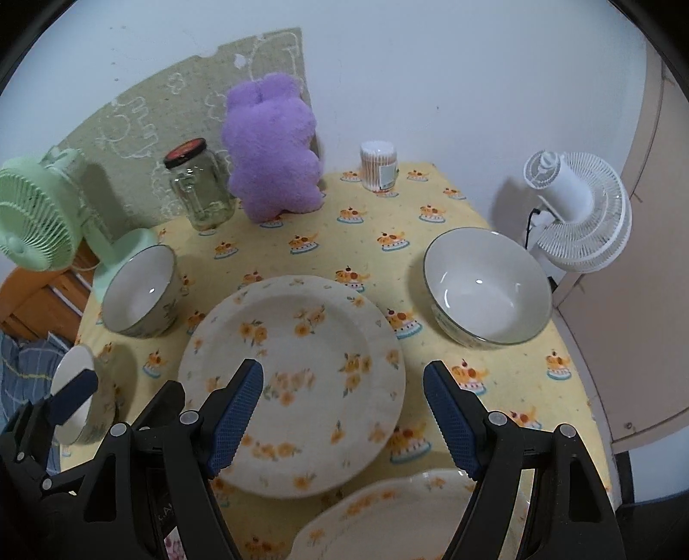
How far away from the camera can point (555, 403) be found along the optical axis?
186mm

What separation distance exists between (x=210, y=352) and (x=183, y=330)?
0.08 m

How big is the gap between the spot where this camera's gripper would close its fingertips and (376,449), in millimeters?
86

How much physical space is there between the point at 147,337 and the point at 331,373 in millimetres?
212

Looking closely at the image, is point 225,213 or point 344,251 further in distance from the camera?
point 225,213

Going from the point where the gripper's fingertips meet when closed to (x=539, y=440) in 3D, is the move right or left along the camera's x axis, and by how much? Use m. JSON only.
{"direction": "right", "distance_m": 0.061}

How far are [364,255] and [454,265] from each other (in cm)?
11.4

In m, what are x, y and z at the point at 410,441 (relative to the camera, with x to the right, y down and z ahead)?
(0.057, 0.123, 0.194)

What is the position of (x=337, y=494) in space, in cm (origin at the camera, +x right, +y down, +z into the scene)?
(-0.4, 16.3, 17.2)

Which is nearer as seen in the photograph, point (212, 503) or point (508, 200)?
point (212, 503)

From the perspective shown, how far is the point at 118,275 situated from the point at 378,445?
1.176 feet

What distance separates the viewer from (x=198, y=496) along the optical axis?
41 millimetres

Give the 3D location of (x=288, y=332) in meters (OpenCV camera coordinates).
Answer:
(-0.053, 0.037, 0.259)

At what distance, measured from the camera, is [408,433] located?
198 mm

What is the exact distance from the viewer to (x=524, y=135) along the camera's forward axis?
41.9cm

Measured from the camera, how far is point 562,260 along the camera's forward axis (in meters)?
0.41

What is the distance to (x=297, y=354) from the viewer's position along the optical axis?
0.816 ft

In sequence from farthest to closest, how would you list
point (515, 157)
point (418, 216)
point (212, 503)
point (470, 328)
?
1. point (515, 157)
2. point (418, 216)
3. point (470, 328)
4. point (212, 503)

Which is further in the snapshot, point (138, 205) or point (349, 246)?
point (138, 205)

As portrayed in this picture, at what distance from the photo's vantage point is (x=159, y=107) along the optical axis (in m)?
0.27

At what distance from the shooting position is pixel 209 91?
0.28m

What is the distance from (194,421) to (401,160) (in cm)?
50.9

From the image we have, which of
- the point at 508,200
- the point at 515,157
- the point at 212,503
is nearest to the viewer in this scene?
the point at 212,503

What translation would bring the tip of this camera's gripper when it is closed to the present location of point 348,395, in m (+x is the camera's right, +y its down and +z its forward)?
(0.004, 0.048, 0.084)

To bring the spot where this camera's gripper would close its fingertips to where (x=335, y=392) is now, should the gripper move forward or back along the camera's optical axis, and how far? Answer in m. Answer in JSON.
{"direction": "forward", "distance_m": 0.093}

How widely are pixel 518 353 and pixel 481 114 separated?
1.495 ft

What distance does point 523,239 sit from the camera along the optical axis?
480mm
